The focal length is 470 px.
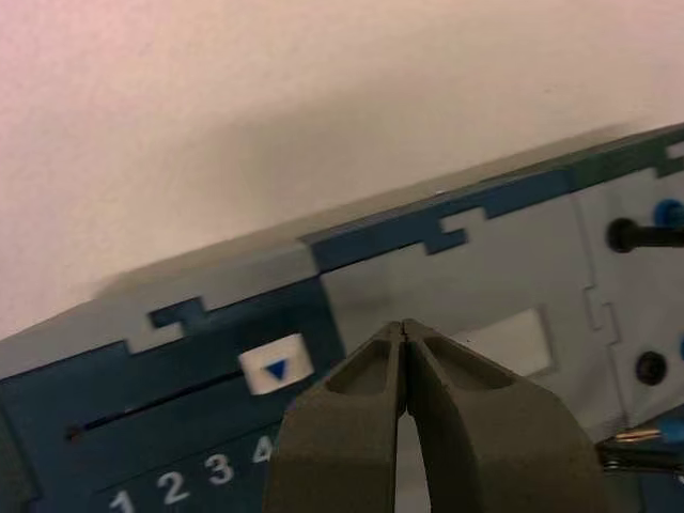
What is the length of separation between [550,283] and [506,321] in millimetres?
22

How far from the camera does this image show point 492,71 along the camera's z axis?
247 mm

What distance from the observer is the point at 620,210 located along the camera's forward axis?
17.0 centimetres

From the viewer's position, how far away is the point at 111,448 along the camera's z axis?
14.3 centimetres

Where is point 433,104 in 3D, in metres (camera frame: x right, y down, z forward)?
(0.049, -0.081, 0.243)

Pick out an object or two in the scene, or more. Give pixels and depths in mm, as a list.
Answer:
- top slider [275,370]: 141 mm

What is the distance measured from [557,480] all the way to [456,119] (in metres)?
0.21

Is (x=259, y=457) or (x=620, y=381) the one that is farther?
(x=620, y=381)

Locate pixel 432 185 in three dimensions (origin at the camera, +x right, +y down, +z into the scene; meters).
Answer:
(0.049, -0.038, 0.246)

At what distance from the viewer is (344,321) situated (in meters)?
0.15

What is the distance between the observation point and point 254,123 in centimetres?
22.9

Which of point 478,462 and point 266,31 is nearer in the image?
point 478,462

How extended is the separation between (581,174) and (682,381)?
97mm

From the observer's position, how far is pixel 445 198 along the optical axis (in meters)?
0.16

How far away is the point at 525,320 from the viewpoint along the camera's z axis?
0.17 metres

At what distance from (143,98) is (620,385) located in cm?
24.1

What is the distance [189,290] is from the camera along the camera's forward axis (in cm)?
14.5

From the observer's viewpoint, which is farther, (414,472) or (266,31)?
(266,31)
